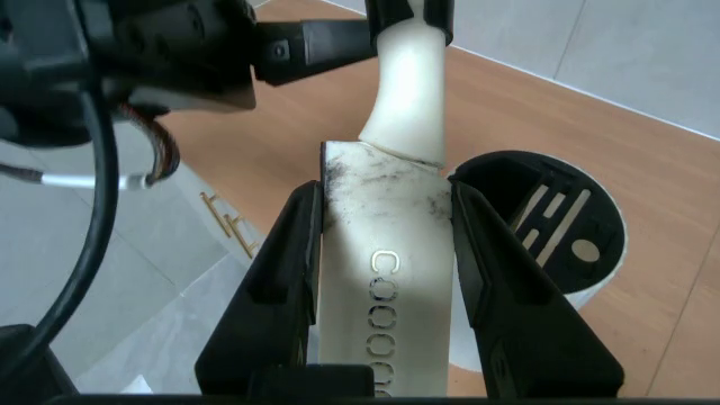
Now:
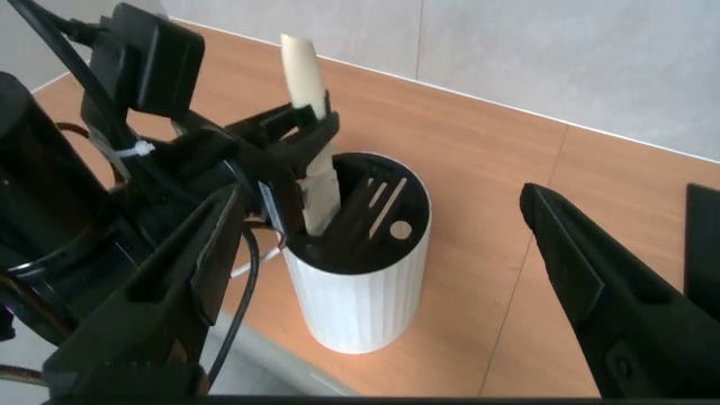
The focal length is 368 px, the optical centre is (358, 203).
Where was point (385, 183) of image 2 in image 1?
[561, 192]
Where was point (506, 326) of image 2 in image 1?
[660, 382]
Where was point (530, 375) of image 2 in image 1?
out of view
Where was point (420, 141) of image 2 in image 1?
[552, 148]
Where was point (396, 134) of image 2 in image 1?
[524, 137]
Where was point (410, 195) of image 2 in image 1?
[593, 210]
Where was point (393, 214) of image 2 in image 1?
[572, 230]
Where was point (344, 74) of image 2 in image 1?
[470, 67]
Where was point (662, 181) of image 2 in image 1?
out of view
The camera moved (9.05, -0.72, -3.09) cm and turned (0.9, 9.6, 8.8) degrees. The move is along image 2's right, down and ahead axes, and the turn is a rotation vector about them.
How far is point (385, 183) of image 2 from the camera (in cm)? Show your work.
Same point in image 1: (561, 192)
Lens distortion: small
With the camera's turn undone = (561, 192) rotated by (-0.9, -9.6, -8.8) degrees = (484, 174)
Parallax in x = 484 - 385 = 99 px
Pixels from centre = 484 - 358 = 126 px
Depth = (focal length * move right - pixels from centre * move ahead) / parallax = (368 * 9.05 - 126 * (-3.09)) / 99 = (3330.4 - (-389.34)) / 99 = 3719.74 / 99 = 37.6 cm
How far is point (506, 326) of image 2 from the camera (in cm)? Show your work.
Same point in image 1: (660, 382)
Lens distortion: small
With the camera's turn undone = (660, 382) rotated by (-0.9, -9.6, -8.8) degrees = (591, 329)
Parallax in x = 591 - 506 = 85 px
Pixels from centre = 591 - 358 = 233 px
Depth = (focal length * move right - pixels from centre * move ahead) / parallax = (368 * 9.05 - 233 * (-3.09)) / 85 = (3330.4 - (-719.97)) / 85 = 4050.37 / 85 = 47.7 cm
